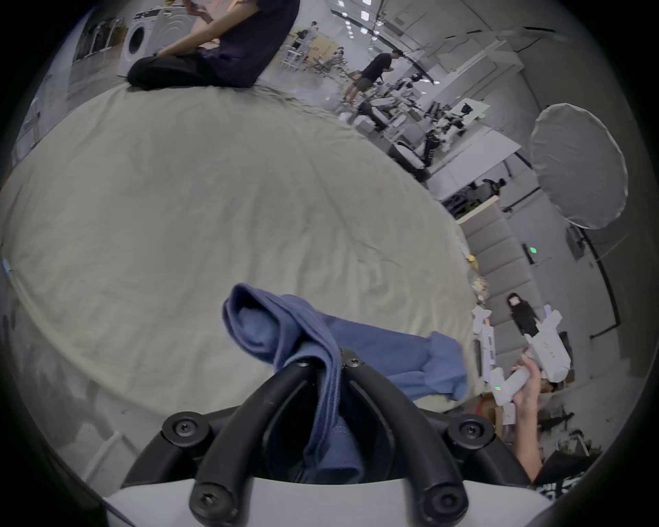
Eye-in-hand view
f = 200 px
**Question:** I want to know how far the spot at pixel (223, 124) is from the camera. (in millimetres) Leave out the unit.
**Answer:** 342

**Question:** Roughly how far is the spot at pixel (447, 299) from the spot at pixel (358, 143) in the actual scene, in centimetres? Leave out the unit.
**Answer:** 74.3

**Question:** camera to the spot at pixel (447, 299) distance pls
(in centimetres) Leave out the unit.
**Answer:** 59.4

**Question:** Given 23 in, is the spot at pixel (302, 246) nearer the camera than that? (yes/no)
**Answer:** Yes

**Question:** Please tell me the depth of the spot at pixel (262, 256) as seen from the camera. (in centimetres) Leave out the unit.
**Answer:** 27.1

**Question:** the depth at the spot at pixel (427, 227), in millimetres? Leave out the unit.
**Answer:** 761

